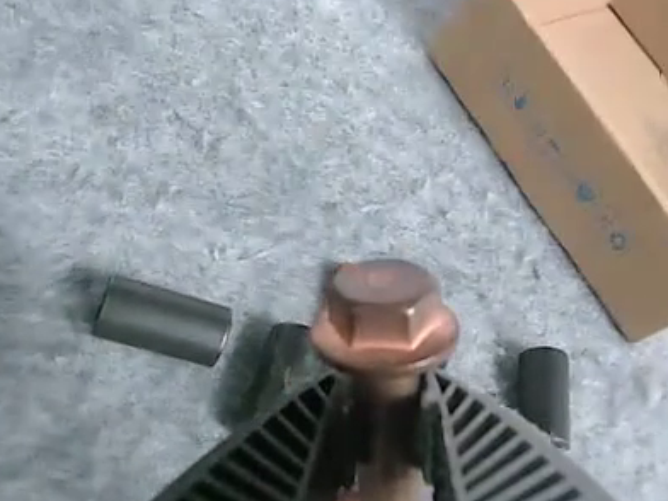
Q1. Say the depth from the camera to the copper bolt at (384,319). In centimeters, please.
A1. About 11.0 cm

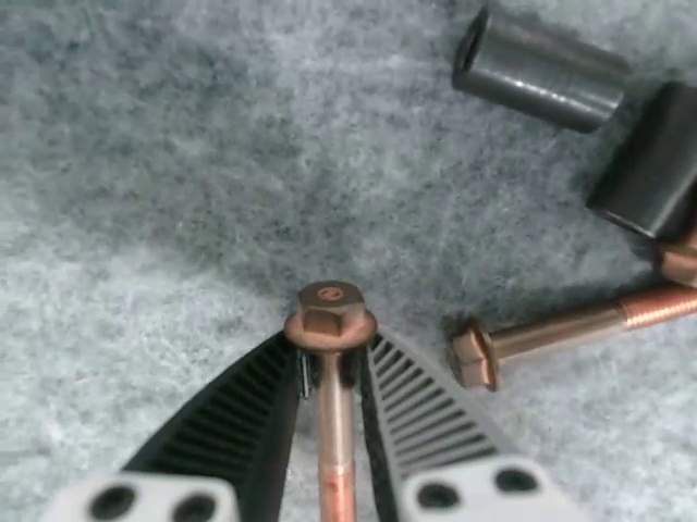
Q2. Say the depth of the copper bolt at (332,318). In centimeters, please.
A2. About 10.7 cm

